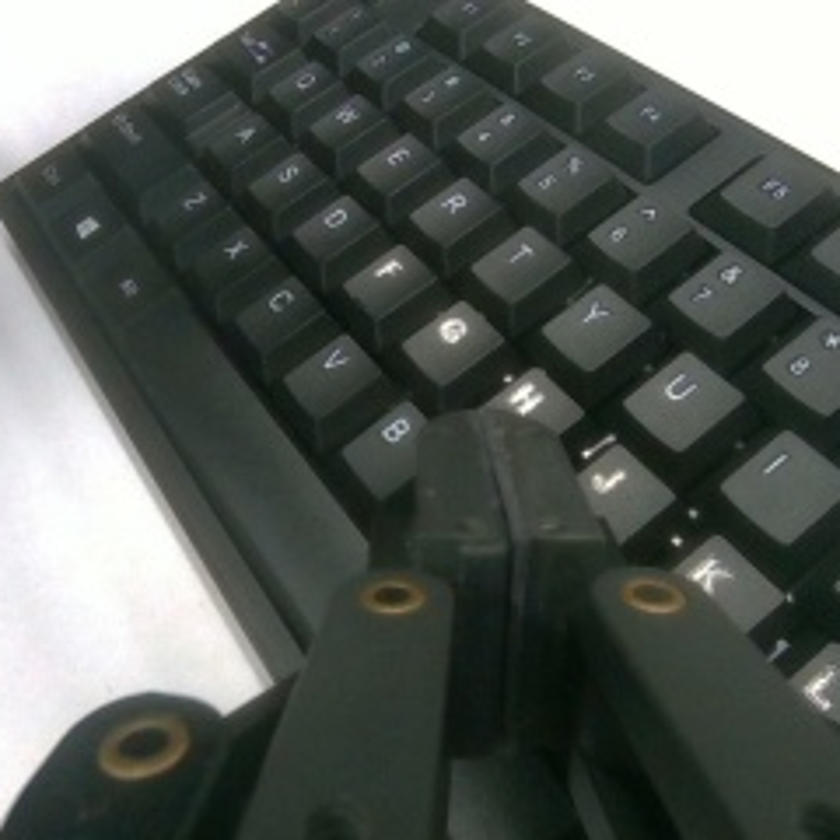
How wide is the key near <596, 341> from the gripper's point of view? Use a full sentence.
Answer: A grasp on the key near <596, 341> requires a jaw opening of about 0.7 inches.
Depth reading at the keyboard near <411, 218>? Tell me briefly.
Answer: The camera depth at the keyboard near <411, 218> is 5.7 inches.
